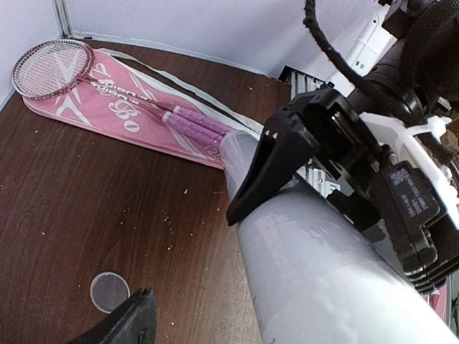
A shout from the camera bounces off each object. Which of the white strap seen at (x=247, y=122) or the long white tube seen at (x=323, y=288) sends its echo back slower?

The white strap

After mirroring the image left-to-right, which would appear higher, the long white tube seen at (x=323, y=288) or the white strap seen at (x=247, y=122)?

The white strap

If the white strap seen at (x=247, y=122) gets picked up only if it is not closer to the camera than the long white tube seen at (x=323, y=288), does the white strap seen at (x=247, y=122) get picked up?

Yes

Where would the long white tube seen at (x=323, y=288) land, bottom or top, once the image is given a quarter-turn counterclockwise?

Top

